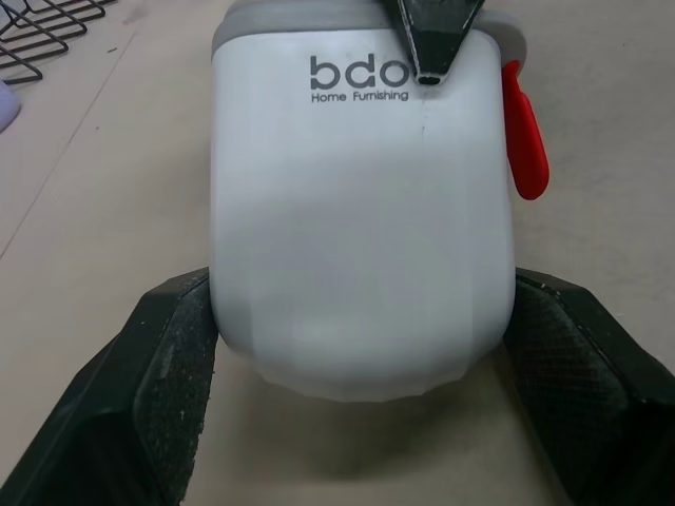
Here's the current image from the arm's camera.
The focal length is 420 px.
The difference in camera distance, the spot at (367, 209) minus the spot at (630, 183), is -4.1 centimeters.
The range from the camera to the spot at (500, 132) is 8.3 centimeters.
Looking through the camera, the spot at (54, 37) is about 39.0 centimeters away.
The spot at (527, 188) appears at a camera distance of 9.4 centimeters.
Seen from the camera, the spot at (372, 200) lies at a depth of 7.7 centimeters.
